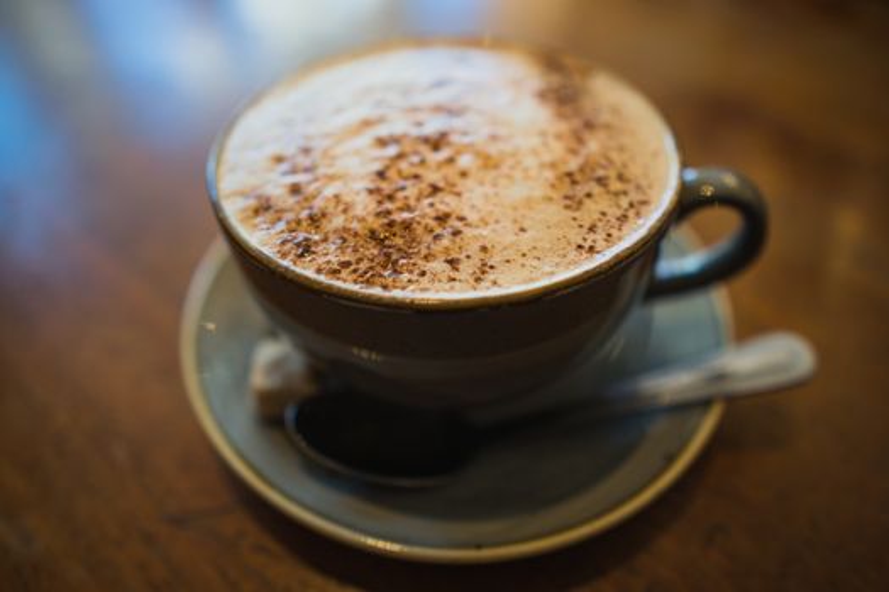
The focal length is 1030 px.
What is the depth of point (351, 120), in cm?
27.0
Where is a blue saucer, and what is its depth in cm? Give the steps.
Position in the image: (502, 479)
Endpoints: (202, 423), (695, 454)
Apparent size = √((695 - 202)² + (454 - 423)²) = 494 px
Physical size ≈ 12.4 cm
Distance = focal length × physical size / apparent size = 1030 × 12.4 / 494 = 25.9 cm
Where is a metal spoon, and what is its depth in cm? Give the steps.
Position in the image: (458, 435)
Endpoints: (305, 450), (813, 359)
Apparent size = √((813 - 305)² + (450 - 359)²) = 516 px
Physical size ≈ 13.5 cm
Distance = focal length × physical size / apparent size = 1030 × 13.5 / 516 = 26.9 cm
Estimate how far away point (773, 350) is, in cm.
27.9
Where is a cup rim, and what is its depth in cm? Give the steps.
Position in the image: (449, 298)
Endpoints: (212, 200), (669, 217)
Apparent size = √((669 - 212)² + (217 - 200)²) = 457 px
Physical size ≈ 9.9 cm
Distance = focal length × physical size / apparent size = 1030 × 9.9 / 457 = 22.3 cm
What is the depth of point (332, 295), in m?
0.225
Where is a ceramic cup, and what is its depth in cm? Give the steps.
Position in the image: (496, 322)
Endpoints: (283, 332), (761, 246)
Apparent size = √((761 - 283)² + (332 - 246)²) = 486 px
Physical size ≈ 11.1 cm
Distance = focal length × physical size / apparent size = 1030 × 11.1 / 486 = 23.5 cm
